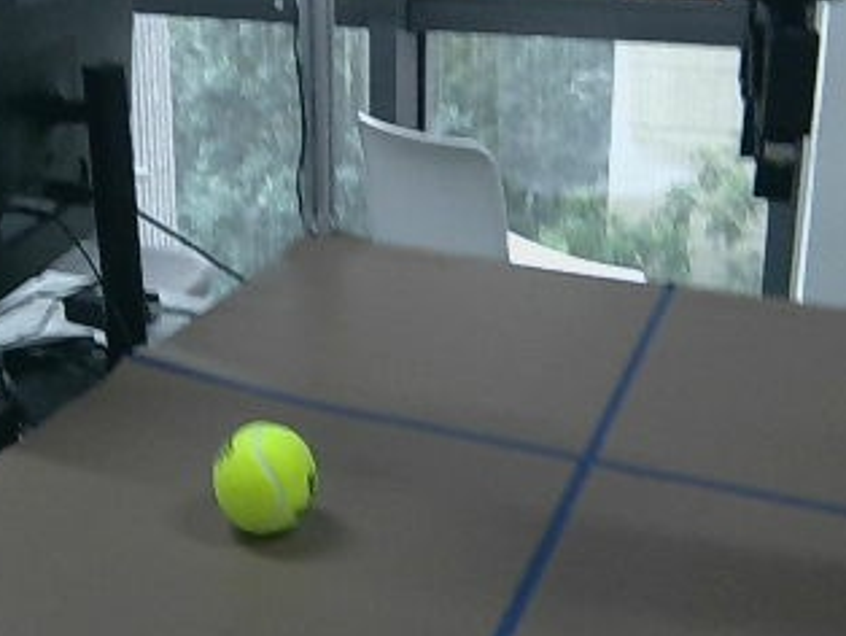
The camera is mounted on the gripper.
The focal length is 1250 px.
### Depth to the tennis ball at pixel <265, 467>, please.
77.1 centimeters

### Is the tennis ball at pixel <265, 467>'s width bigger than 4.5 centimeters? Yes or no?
Yes

